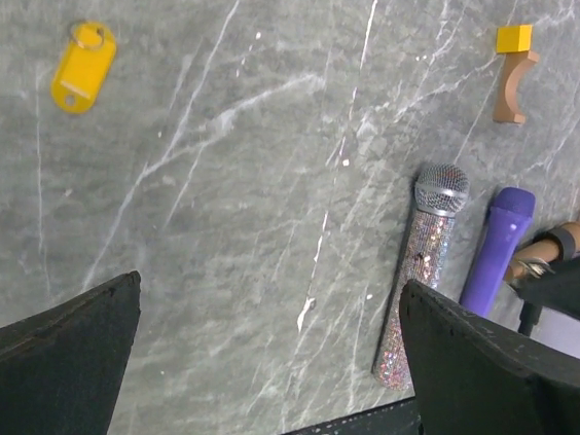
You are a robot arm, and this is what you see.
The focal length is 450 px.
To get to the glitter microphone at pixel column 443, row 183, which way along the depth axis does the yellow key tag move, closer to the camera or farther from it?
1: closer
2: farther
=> 2
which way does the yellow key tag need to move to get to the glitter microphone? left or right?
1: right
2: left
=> 1
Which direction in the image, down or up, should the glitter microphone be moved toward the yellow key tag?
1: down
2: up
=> 2
